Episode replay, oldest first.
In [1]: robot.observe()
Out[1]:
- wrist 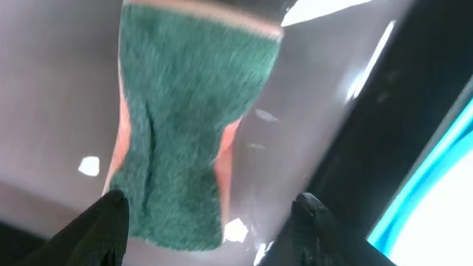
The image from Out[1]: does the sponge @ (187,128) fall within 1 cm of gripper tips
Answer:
No
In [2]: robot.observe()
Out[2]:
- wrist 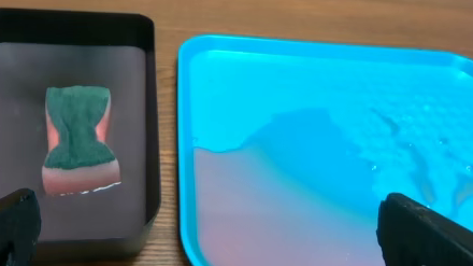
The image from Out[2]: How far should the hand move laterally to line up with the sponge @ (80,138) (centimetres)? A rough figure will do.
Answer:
left: 10
